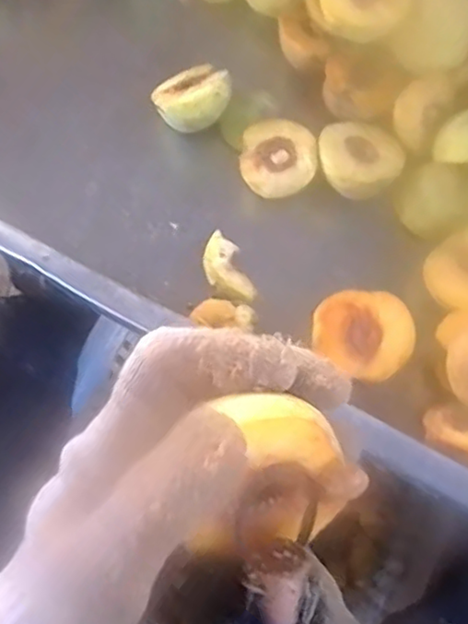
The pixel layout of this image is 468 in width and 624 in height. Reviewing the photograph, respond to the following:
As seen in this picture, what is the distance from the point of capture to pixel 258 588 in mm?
211

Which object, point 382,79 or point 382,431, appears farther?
point 382,79

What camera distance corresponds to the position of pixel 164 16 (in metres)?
0.57

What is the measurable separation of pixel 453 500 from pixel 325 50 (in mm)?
339

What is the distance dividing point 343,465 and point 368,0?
37.0 centimetres

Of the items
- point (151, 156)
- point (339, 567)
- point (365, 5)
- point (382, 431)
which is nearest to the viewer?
point (382, 431)

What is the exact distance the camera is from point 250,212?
528mm

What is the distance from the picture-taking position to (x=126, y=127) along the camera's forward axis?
545 mm

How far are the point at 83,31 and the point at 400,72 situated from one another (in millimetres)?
288

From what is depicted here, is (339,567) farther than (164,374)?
Yes

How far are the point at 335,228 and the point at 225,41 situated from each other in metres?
0.19

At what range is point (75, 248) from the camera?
19.74 inches

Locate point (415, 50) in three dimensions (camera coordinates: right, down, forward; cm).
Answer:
(12.9, -18.5, 47.4)

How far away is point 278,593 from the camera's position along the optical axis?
21.1cm

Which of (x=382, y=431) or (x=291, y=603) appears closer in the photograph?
(x=291, y=603)

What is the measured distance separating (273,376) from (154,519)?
59 millimetres

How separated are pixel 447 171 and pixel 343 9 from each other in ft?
0.45

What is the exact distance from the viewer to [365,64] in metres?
0.50

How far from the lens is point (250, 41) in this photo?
1.856 feet

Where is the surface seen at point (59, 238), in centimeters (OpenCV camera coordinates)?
(-13.6, -5.7, 50.8)

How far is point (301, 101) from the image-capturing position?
22.61 inches

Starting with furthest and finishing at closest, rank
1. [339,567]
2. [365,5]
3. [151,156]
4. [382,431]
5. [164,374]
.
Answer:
[339,567] → [151,156] → [365,5] → [382,431] → [164,374]

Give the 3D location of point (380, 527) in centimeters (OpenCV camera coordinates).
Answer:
(15.5, 23.0, 69.5)
